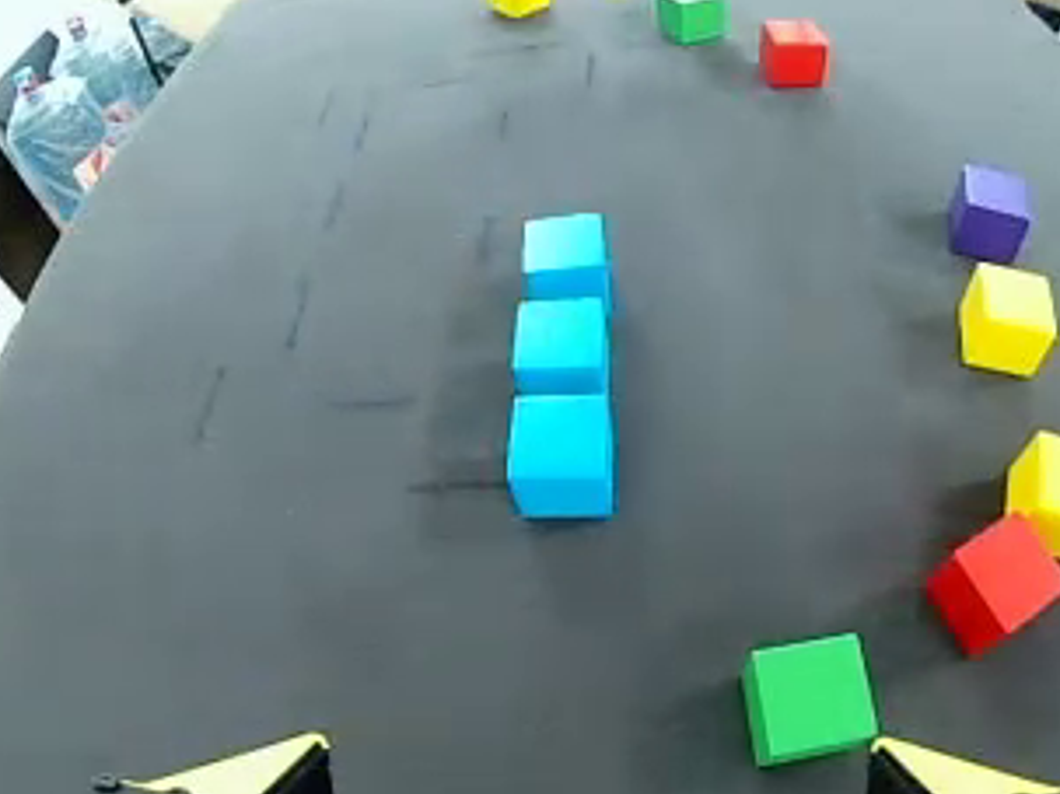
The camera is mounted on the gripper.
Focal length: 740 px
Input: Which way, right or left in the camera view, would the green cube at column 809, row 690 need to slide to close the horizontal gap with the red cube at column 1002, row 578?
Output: Right
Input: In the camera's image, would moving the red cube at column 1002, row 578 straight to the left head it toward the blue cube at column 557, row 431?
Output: Yes
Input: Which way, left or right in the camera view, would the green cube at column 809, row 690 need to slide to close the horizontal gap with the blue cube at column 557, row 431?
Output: Left
